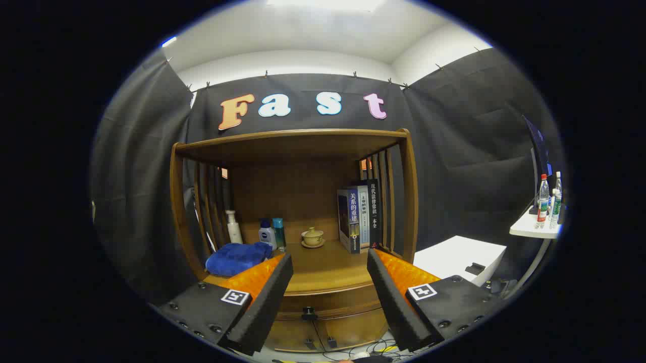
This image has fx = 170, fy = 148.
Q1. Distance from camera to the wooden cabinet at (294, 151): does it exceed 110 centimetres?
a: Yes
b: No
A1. b: No

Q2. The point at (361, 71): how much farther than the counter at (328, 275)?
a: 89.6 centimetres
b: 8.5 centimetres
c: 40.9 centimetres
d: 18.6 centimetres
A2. a: 89.6 centimetres

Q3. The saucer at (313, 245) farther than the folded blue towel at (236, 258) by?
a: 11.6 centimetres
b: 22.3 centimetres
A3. b: 22.3 centimetres

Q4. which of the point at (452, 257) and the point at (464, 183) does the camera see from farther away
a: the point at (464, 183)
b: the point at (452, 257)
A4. a: the point at (464, 183)

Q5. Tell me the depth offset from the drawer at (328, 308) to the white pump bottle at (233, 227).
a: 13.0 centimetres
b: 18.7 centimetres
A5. b: 18.7 centimetres

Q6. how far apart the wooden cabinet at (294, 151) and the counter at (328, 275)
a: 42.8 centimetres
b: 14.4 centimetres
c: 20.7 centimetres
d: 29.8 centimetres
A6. a: 42.8 centimetres

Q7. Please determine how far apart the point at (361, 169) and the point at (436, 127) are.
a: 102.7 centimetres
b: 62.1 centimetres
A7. a: 102.7 centimetres

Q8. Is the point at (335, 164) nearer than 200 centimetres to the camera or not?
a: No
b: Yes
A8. b: Yes

